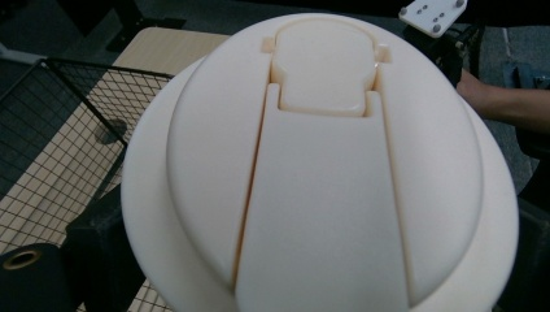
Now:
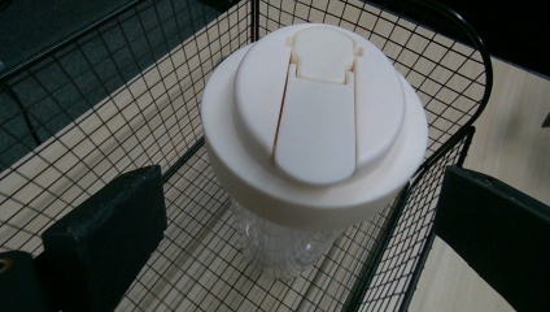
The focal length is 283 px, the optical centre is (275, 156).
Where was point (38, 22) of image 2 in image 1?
out of view
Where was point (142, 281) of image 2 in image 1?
out of view
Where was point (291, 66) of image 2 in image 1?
moved
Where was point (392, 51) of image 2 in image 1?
hidden
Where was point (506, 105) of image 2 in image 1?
hidden
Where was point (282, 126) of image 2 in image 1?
moved
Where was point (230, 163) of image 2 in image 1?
moved
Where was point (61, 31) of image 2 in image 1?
out of view
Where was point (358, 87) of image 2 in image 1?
moved
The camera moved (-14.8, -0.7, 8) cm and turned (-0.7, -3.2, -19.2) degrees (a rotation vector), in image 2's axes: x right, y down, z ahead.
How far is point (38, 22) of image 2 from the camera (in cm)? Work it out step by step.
Match in image 1: out of view, so can't triangulate
Depth by eye ≈ 136.8 cm
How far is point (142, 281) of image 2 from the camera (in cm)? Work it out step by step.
Match in image 1: out of view, so can't triangulate
Depth by eye ≈ 23.4 cm
